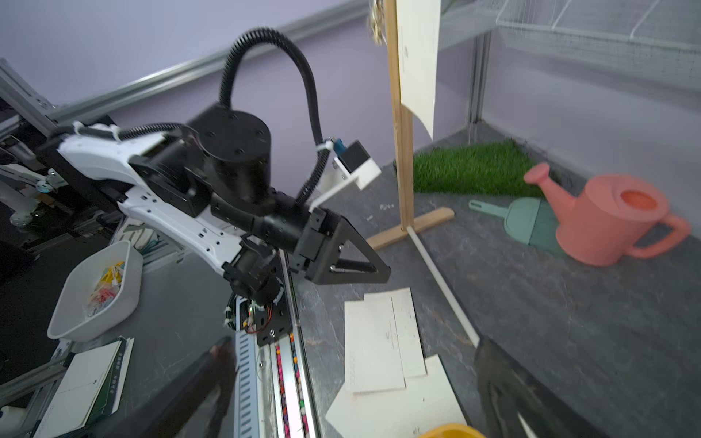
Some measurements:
How far is the white rod located at (446, 291) beyond where the jaws currently end, along the gripper axis? [mm]
Answer:
281mm
